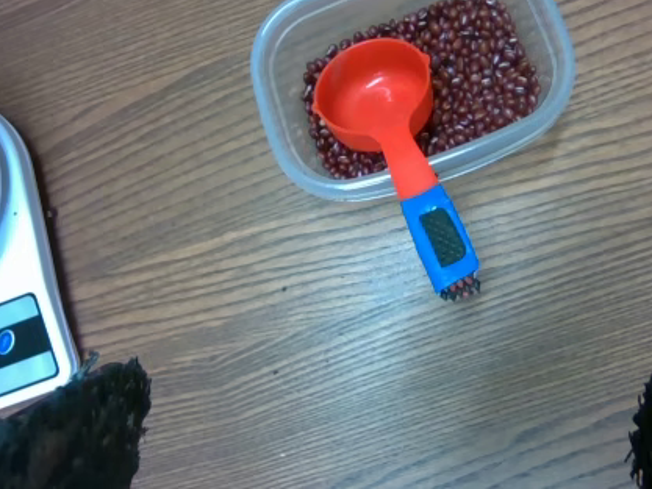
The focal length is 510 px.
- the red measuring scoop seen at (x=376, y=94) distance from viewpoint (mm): 299
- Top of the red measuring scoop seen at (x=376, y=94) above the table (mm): 93
